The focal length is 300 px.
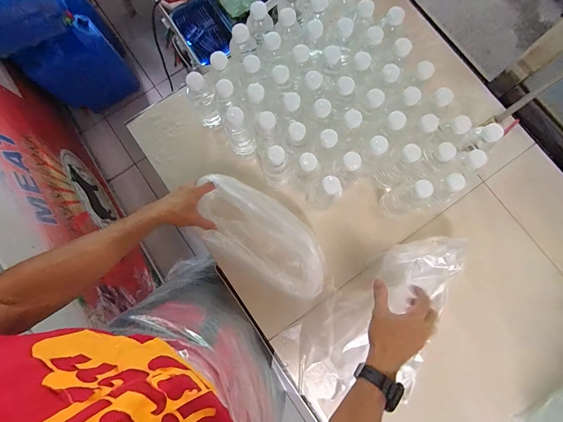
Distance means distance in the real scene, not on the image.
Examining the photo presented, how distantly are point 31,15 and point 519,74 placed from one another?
5.121 feet

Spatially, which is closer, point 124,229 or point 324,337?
point 124,229

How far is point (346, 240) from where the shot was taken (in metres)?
0.68

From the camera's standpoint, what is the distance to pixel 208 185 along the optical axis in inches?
24.78

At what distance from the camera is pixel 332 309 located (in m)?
0.65

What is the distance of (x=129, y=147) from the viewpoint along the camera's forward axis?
5.041 feet

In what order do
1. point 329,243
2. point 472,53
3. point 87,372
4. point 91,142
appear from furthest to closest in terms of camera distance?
point 472,53, point 91,142, point 329,243, point 87,372

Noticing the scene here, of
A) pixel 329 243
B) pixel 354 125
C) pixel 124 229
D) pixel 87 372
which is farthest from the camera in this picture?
pixel 329 243

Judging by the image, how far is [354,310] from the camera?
64.1cm

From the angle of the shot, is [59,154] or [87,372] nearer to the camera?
[87,372]

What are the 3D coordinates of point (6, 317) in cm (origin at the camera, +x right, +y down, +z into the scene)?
(-33.2, 13.0, 36.7)

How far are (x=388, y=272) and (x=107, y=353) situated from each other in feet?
1.70

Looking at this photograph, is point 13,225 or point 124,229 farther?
point 13,225

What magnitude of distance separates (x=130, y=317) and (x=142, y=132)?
1.450 feet

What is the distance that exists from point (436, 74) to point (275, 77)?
1.392 feet

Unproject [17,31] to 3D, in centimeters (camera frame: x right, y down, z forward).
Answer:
(-96.6, -65.4, 110.7)

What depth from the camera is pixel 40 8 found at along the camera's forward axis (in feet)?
3.61

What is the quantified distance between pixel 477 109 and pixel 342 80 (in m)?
0.40

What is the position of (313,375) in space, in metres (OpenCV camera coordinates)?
(0.065, 0.341, 0.627)

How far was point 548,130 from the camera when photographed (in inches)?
27.78

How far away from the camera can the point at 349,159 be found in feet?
1.76

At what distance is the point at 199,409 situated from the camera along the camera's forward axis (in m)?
0.30

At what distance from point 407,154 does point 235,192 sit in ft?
1.09
